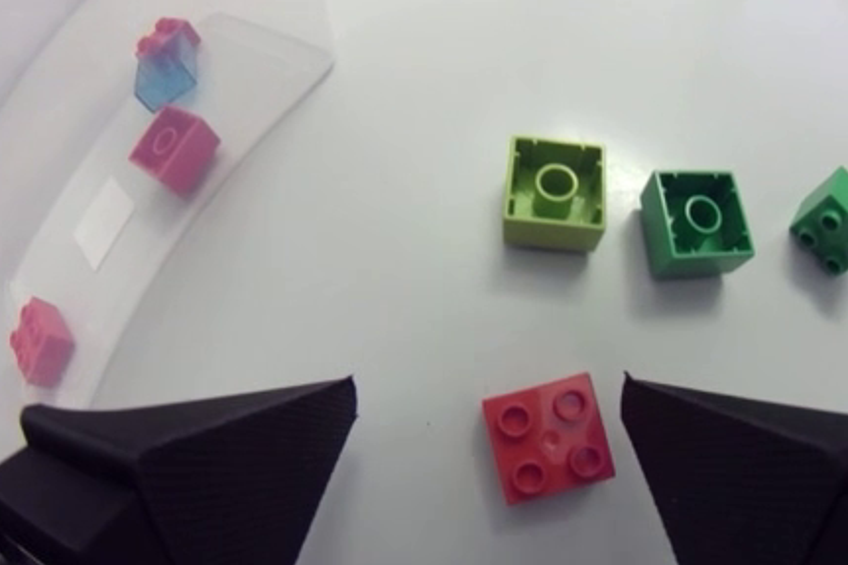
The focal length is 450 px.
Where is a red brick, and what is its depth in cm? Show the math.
Pixel: (551, 439)
Edge pixels: (492, 454), (601, 424)
Size in the image = sqrt((601 - 492)^2 + (454 - 424)^2) = 113 px
Physical size: about 3.1 cm
Depth = focal length * physical size / size in the image = 450 * 3.1 / 113 = 12.3 cm
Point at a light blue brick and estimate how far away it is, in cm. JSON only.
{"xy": [168, 77], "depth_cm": 11.0}
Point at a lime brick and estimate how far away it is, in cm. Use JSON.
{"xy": [557, 193], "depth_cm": 14.7}
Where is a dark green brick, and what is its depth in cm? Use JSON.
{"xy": [699, 223], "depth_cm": 14.3}
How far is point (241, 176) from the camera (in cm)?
16.9
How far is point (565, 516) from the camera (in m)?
0.12
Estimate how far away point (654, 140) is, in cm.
16.8
